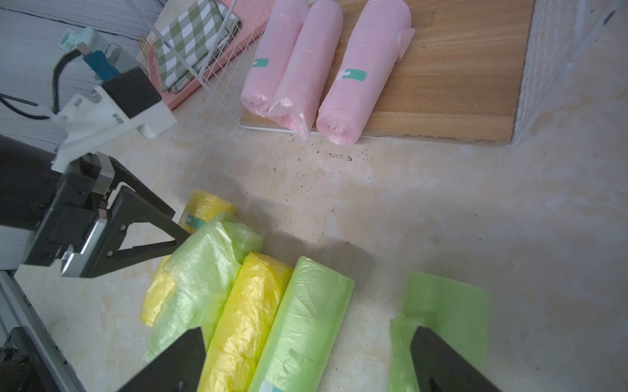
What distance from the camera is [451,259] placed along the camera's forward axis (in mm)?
174

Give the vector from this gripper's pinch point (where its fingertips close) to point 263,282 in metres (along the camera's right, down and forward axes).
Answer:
(-0.038, 0.006, 0.085)

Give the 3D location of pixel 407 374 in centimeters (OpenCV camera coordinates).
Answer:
(5.6, 8.9, 12.6)

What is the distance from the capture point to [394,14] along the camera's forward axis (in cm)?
19.9

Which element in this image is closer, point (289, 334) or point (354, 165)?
point (289, 334)

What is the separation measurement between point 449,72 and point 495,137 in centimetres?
7.5

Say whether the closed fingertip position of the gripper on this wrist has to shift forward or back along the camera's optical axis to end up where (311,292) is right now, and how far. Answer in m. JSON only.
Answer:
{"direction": "forward", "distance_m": 0.071}

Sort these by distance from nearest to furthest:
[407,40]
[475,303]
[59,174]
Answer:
[475,303]
[59,174]
[407,40]

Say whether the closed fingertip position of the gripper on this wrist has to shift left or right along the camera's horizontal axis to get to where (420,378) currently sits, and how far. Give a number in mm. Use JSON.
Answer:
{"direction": "right", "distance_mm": 42}

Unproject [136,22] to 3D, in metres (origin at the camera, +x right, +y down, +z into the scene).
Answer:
(-0.427, -0.430, 0.543)

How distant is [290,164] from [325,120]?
77 millimetres

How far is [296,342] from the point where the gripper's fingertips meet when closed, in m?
0.076

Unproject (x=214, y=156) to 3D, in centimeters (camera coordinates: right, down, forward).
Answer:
(-13.7, -6.9, 31.6)

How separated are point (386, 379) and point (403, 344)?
2.36 inches

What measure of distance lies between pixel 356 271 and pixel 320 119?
5.23 inches

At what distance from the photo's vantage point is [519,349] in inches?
5.73

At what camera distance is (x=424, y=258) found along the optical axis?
18.1cm

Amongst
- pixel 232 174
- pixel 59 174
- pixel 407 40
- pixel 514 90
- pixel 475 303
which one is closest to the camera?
pixel 475 303

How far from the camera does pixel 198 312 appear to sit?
18.5cm

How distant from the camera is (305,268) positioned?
0.569 ft

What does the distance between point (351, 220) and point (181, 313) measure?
0.169 m

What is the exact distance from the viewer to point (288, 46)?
0.242 metres

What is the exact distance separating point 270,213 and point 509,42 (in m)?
0.269

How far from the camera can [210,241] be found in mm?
191

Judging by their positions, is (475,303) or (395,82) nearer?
(475,303)

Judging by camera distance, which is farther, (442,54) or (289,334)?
(442,54)

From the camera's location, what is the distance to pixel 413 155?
0.208 m
